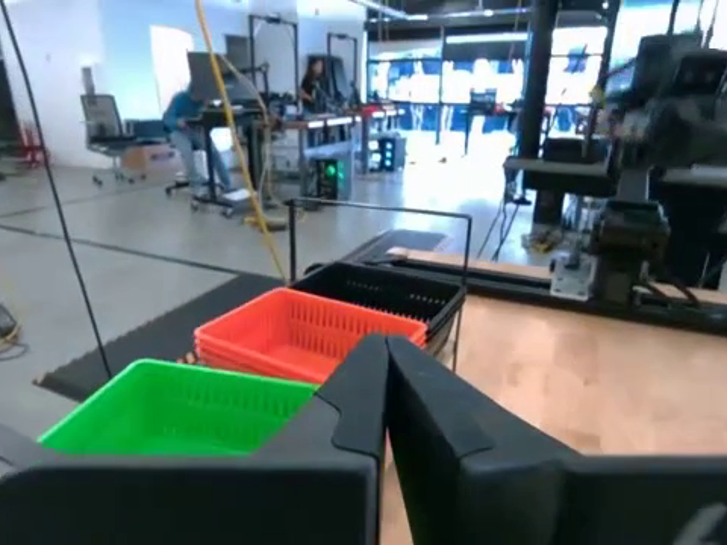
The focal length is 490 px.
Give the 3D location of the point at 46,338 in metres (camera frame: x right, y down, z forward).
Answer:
(-1.748, 0.363, 2.585)

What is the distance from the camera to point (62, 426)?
0.900 feet

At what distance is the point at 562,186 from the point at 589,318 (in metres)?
0.47

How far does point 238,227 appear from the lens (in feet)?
15.15

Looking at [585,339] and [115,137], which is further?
[115,137]

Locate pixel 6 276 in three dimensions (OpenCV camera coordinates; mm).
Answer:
(-2573, 27, 3370)

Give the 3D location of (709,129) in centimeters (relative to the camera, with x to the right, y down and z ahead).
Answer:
(30.1, -12.5, 44.1)

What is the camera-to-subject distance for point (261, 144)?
16.439 feet

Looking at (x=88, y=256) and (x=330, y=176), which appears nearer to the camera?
(x=88, y=256)

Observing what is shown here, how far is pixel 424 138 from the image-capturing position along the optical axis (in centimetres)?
547.9

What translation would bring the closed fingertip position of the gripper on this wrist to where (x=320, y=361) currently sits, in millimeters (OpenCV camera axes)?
(-44, 60, 335)

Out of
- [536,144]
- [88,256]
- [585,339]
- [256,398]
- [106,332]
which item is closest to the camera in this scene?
[256,398]

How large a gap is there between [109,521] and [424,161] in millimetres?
5605

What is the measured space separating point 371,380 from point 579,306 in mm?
708

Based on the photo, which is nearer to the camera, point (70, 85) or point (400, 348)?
point (400, 348)

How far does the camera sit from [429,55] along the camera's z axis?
5.24 meters

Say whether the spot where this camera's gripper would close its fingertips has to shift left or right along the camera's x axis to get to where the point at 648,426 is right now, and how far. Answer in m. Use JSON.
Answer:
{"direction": "right", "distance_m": 0.265}

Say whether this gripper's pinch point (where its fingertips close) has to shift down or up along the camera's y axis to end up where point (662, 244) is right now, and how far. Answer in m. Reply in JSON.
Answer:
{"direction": "up", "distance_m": 0.056}

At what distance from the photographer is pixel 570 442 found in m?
0.45

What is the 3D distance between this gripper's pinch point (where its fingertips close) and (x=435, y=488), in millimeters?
41

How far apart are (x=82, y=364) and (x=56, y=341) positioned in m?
0.36

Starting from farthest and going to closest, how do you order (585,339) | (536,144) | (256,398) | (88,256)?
(88,256)
(536,144)
(585,339)
(256,398)

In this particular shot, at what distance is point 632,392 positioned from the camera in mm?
529

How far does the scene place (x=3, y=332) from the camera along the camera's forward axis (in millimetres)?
2588

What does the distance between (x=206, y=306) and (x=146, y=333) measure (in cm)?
42.9

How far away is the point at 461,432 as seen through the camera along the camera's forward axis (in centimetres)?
6.5

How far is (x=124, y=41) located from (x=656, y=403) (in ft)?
20.57
